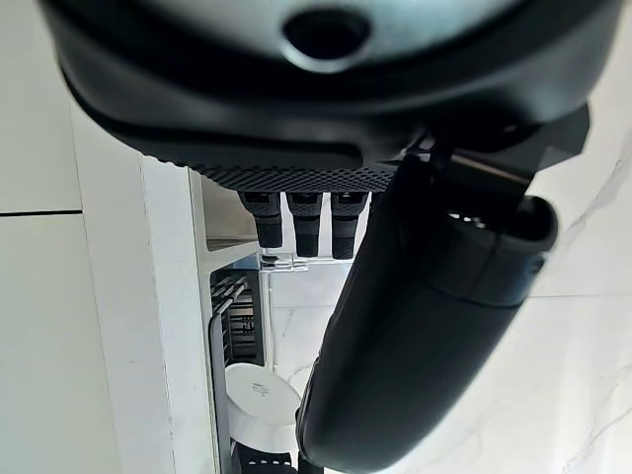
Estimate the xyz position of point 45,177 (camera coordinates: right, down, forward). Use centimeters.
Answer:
(-22.8, -5.9, 23.9)

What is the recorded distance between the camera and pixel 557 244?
77.4 centimetres

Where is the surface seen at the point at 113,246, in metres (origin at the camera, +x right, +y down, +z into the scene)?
(-0.174, -0.003, 0.240)

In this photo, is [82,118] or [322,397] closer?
[322,397]

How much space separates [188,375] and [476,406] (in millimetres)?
879

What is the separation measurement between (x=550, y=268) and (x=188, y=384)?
2.889 ft

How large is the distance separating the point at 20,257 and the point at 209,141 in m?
0.29

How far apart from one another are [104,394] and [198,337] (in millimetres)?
101

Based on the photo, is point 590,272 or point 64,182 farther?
point 590,272

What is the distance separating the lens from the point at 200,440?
10.27 inches

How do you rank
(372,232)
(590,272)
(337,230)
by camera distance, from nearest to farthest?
(372,232) < (337,230) < (590,272)

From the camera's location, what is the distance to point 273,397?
0.46 m

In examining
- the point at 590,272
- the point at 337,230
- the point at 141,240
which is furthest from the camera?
the point at 590,272

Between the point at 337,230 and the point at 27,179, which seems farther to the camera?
the point at 27,179

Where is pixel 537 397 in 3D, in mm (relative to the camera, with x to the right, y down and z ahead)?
(585, 414, 840)

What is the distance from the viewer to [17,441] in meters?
0.26

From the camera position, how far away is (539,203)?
57 mm

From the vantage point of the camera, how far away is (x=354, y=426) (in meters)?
0.08

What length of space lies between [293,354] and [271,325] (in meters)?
0.10

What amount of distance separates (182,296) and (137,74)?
0.737ft

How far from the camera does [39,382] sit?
10.18 inches

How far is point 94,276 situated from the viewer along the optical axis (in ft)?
0.82

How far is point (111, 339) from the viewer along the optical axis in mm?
254
